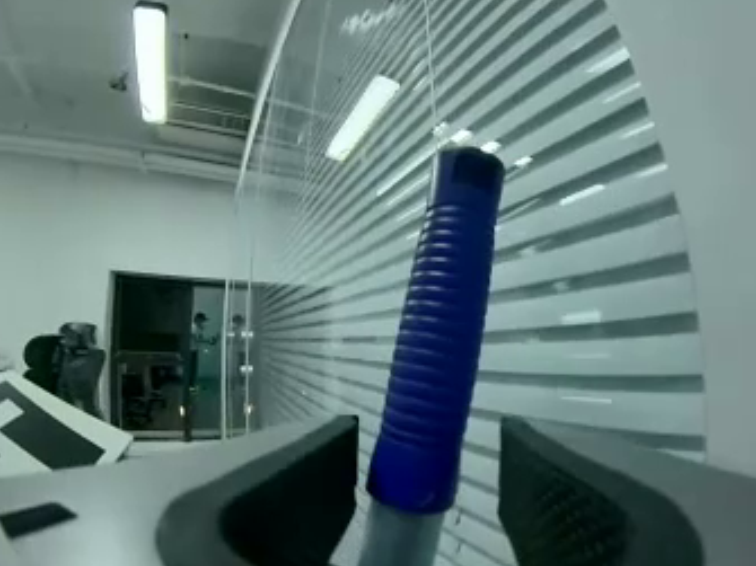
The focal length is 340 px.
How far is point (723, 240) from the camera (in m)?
0.095
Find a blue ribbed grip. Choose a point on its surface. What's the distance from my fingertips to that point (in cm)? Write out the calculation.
Where the fingertips would meet: at (397, 403), depth ≈ 10.7 cm
Blue ribbed grip: at (445, 310), depth ≈ 12.0 cm
Ahead = object depth − fingertip depth = 12.0 − 10.7 = 1.3 cm
Right of the fingertips ≈ 1.7 cm
Down from the fingertips ≈ -3.0 cm
Straight-line distance = √(ahead² + right² + down²) = √(1.3² + 1.7² + (-3.0)²) = 3.7 cm
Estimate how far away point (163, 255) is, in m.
3.262
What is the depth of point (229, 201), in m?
3.754
